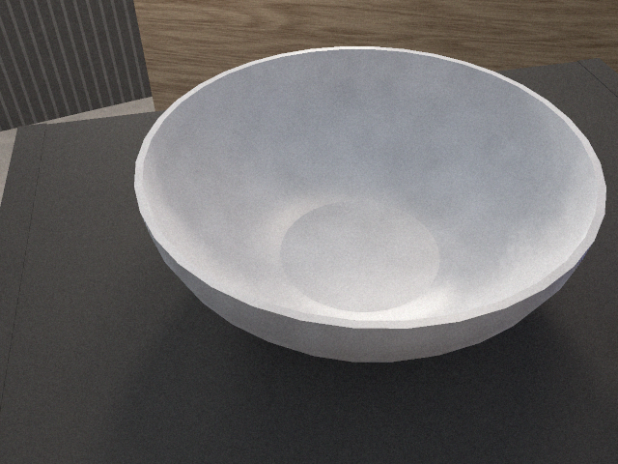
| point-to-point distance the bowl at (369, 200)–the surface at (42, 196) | 17 centimeters. |
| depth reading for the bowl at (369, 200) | 32 centimeters. |
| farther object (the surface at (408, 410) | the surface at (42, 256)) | The surface at (42, 256). |
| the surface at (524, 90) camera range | 29 centimeters. |
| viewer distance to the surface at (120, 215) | 32 centimeters. |
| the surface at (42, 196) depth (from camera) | 33 centimeters. |
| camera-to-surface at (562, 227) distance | 25 centimeters. |
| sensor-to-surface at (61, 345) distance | 26 centimeters. |
